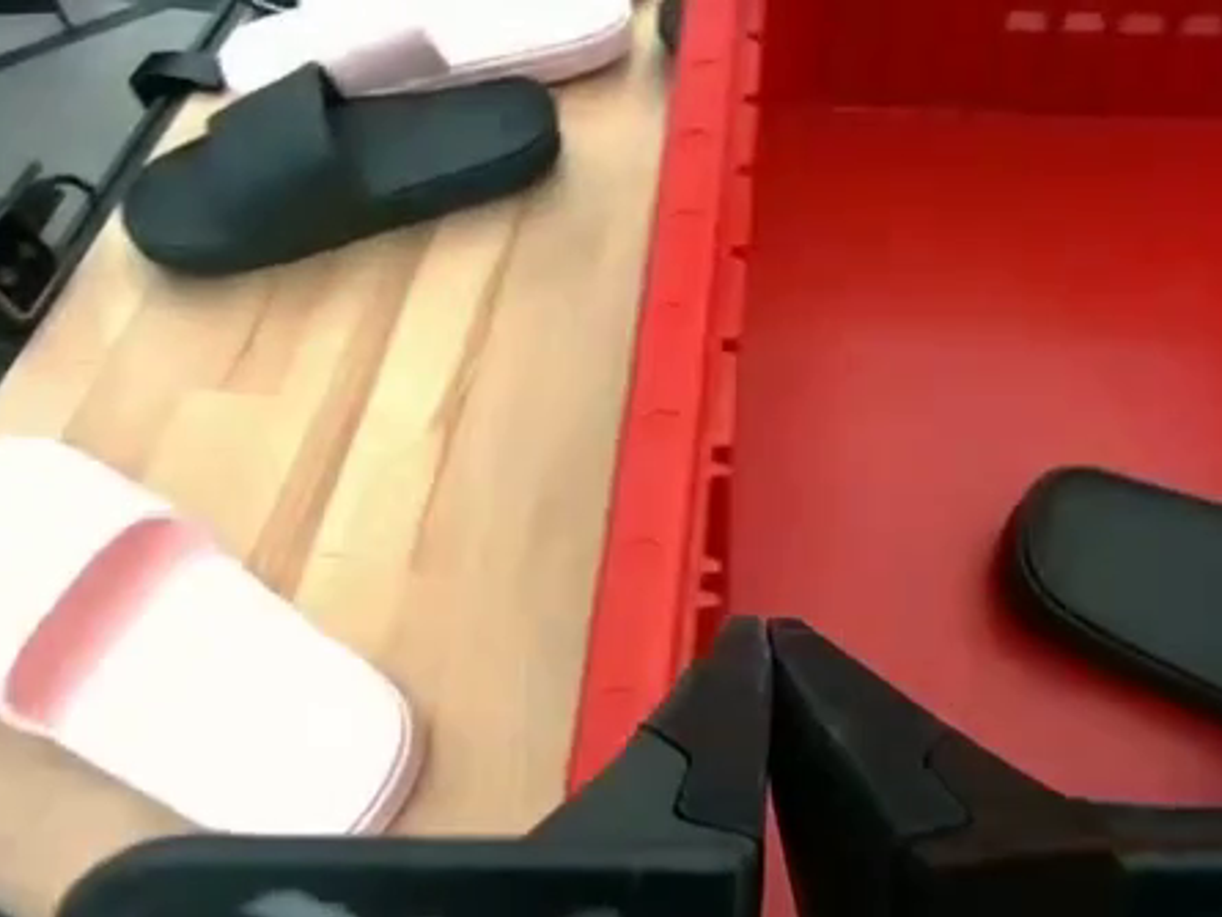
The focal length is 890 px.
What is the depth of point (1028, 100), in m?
0.532
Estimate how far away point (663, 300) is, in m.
0.215
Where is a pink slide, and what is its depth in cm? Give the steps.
Location: (138, 668)
Opposite edges: (95, 765), (220, 549)
Apparent size = √((220 − 95)² + (765 − 549)²) = 250 px
Physical size ≈ 9.1 cm
Distance = focal length × physical size ÷ apparent size = 890 × 9.1 ÷ 250 = 32.4 cm
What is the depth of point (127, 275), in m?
0.476
